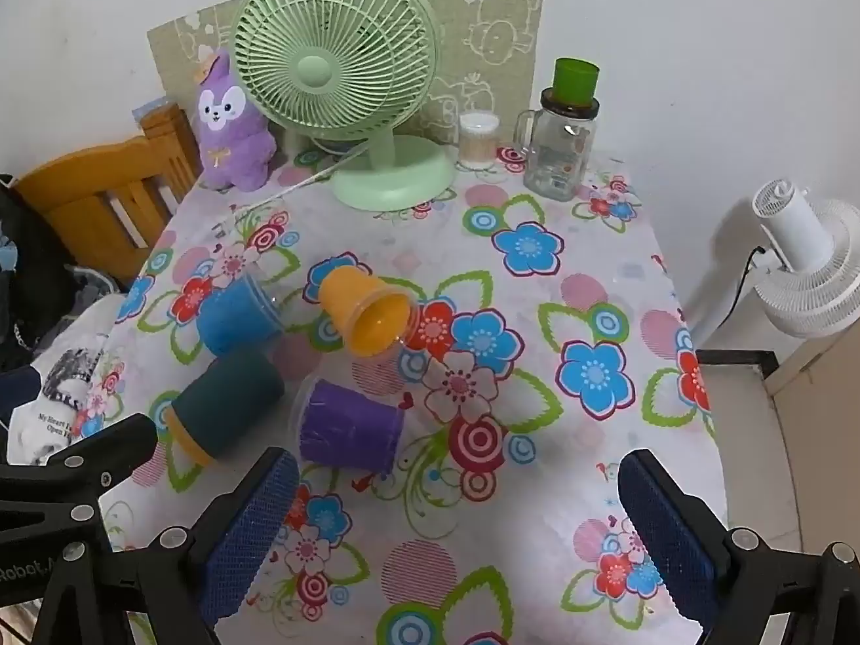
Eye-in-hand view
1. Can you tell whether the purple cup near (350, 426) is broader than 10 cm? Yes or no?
no
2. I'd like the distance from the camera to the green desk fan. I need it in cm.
It's 30 cm away.
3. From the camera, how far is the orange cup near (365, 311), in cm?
The camera is 36 cm from the orange cup near (365, 311).
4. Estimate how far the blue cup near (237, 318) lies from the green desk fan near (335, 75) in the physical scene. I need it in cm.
About 24 cm.
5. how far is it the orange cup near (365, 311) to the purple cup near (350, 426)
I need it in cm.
Roughly 12 cm in a straight line.
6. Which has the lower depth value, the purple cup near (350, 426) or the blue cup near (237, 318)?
The purple cup, it seems.
